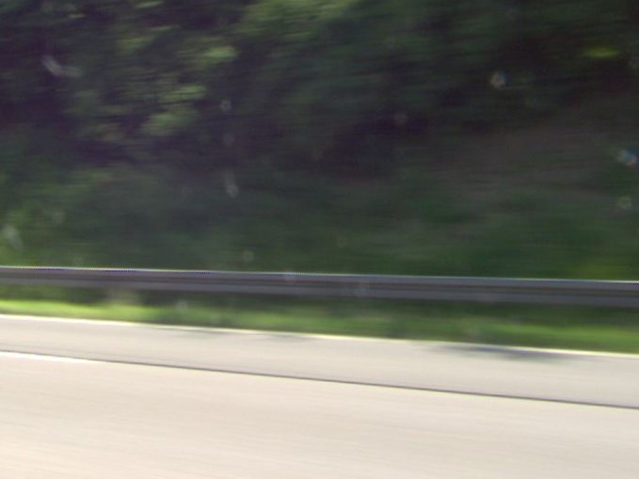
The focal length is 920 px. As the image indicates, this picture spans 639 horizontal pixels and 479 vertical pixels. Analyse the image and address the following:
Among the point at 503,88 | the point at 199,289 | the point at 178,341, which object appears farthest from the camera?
the point at 503,88

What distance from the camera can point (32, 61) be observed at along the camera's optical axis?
24944mm

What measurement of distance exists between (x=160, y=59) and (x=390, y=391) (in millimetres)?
16471

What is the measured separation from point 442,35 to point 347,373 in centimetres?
1090

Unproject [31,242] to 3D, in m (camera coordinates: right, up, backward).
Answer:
(-6.57, -0.07, -20.37)

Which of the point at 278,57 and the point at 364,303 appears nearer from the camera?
the point at 364,303

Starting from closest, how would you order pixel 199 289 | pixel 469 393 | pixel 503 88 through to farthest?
pixel 469 393
pixel 199 289
pixel 503 88

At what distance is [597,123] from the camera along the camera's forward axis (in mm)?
19304

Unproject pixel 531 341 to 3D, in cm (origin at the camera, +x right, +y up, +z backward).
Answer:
(251, -119, -1194)

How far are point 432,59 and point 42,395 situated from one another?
12062 millimetres

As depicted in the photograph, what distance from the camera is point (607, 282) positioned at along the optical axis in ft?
49.3

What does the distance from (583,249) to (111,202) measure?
10531 mm

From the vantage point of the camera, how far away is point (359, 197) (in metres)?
18.3

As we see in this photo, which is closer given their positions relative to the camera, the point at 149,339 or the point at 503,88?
the point at 149,339

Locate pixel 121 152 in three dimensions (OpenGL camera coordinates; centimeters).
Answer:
(-503, 212, -2302)

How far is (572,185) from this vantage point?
58.5 ft

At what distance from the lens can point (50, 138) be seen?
2563 cm

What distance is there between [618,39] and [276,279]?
29.1 ft

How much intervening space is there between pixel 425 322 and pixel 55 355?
676 centimetres

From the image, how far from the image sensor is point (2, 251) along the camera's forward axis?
2002 centimetres

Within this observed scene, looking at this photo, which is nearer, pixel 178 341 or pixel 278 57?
pixel 178 341

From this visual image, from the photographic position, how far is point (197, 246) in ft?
60.3

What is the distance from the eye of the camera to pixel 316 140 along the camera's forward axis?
18921mm
